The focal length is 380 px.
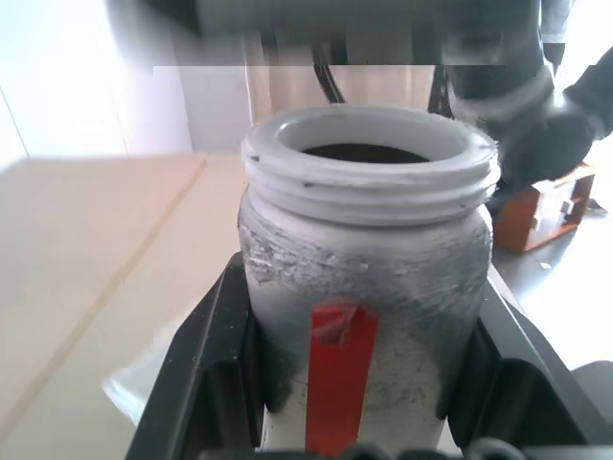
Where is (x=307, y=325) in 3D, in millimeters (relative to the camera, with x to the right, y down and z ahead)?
(0, 14, 58)

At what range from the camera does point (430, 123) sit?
0.212 ft

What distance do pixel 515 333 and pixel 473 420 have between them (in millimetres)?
18

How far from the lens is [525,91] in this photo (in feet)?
0.694

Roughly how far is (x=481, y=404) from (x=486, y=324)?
0.046 ft

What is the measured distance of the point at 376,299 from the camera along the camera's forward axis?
0.054m

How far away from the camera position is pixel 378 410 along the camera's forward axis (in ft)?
0.208

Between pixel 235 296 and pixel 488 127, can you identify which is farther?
pixel 488 127

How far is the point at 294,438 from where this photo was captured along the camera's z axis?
72 mm

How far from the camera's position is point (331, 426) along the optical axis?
6.5 centimetres

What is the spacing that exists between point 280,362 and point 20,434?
29.7 centimetres

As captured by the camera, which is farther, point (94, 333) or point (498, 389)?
point (94, 333)

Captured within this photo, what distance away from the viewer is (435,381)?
0.208 feet

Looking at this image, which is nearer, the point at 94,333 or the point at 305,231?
the point at 305,231

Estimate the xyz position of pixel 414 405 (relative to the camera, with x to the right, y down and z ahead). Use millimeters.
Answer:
(18, 30, 64)

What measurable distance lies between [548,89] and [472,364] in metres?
0.214

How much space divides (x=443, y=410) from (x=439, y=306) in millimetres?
27

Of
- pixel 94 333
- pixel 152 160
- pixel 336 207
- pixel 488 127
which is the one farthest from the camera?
pixel 152 160

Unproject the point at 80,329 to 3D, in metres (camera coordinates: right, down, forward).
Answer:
(-0.209, 0.090, 0.345)

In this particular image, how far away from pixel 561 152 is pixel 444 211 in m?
0.239

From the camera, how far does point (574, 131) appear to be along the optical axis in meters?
0.233

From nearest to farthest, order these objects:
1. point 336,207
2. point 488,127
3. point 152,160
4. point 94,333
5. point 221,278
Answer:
point 336,207, point 221,278, point 488,127, point 94,333, point 152,160

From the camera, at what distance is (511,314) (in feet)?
0.217
